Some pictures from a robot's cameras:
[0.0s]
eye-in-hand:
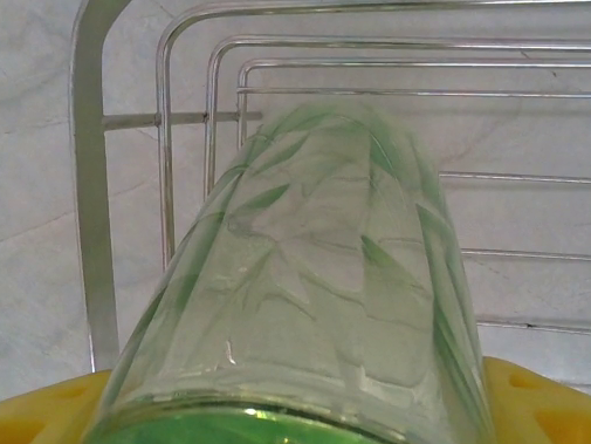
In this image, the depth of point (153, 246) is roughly 9 in.
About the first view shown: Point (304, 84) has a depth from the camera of 8 in.
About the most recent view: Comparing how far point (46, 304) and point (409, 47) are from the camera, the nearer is point (409, 47).
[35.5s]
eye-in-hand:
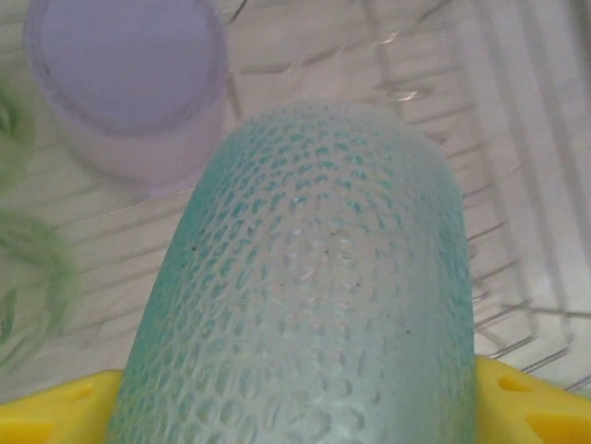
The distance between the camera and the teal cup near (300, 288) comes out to 3 in.
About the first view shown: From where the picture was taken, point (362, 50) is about 8 in away.
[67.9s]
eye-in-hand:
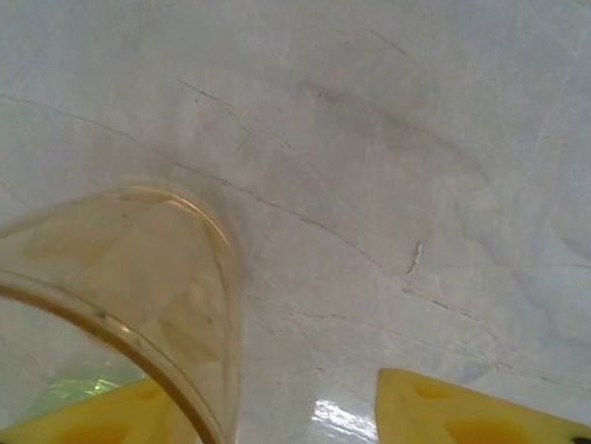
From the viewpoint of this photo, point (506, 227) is 5 in away.
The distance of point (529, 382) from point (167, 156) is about 5 in.
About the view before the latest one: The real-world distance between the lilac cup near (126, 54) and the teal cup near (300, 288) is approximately 4 in.
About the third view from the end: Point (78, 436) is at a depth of 3 in.
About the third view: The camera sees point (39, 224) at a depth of 6 in.
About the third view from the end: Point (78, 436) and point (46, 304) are 8 in apart.
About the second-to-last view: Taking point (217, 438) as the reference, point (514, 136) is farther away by 12 in.
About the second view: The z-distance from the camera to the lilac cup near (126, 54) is 5 in.
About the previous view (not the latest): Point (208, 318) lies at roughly 3 in from the camera.
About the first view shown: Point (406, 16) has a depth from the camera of 7 in.
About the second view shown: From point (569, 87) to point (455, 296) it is 16 in.
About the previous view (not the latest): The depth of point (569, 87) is 16 in.
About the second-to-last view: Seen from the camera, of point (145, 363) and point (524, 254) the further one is point (524, 254).
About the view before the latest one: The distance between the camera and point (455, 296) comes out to 3 in.
